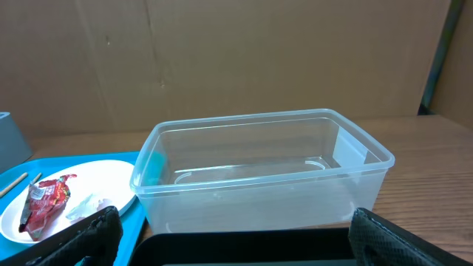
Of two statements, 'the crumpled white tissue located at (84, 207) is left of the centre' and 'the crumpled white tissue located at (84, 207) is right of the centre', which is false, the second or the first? the second
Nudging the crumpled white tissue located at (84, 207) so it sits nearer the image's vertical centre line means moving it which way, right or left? right
